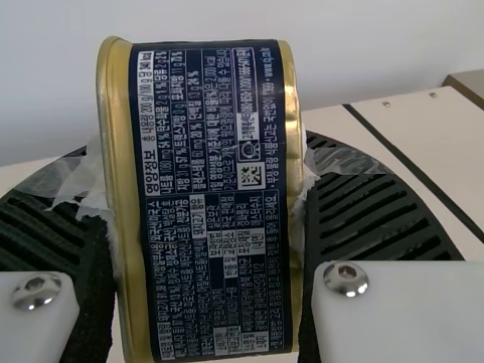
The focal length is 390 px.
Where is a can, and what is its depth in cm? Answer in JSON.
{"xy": [160, 324], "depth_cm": 9.9}
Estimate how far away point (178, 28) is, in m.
0.491
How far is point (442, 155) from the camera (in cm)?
65.1
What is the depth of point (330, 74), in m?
0.672
